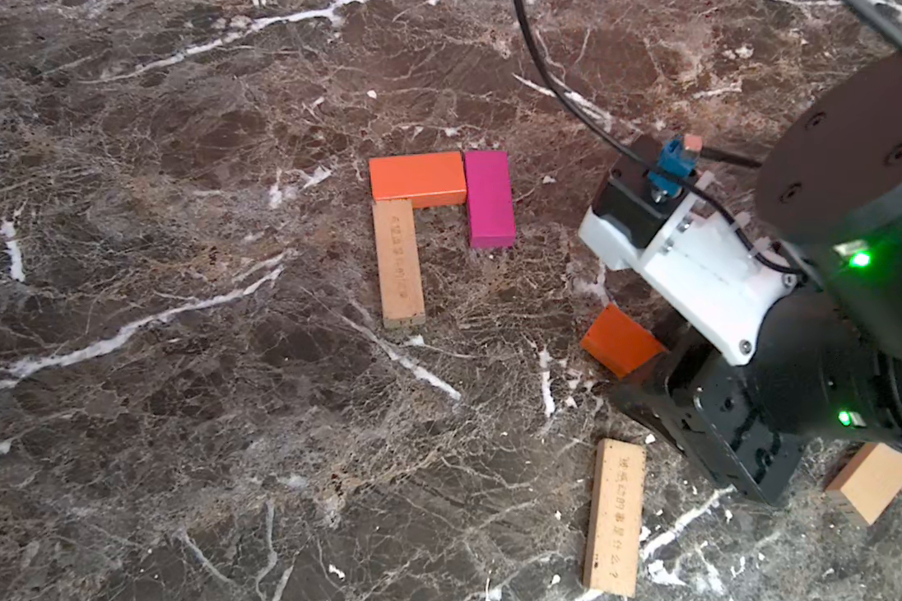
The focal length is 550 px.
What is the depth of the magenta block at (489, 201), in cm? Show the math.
True size ≈ 6.4 cm
Edge pixels: (485, 151), (494, 248)
Size in pixels = √((494 − 485)² + (248 − 151)²) = 97 px
Depth = focal length × true size / size in pixels = 550 × 6.4 / 97 = 36.3 cm
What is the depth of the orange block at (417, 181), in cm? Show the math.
True size ≈ 5.9 cm
Edge pixels: (371, 185), (465, 177)
Size in pixels = √((465 − 371)² + (185 − 177)²) = 94 px
Depth = focal length × true size / size in pixels = 550 × 5.9 / 94 = 34.5 cm
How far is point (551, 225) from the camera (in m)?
0.374
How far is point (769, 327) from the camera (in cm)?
22.4
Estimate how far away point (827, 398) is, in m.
0.204
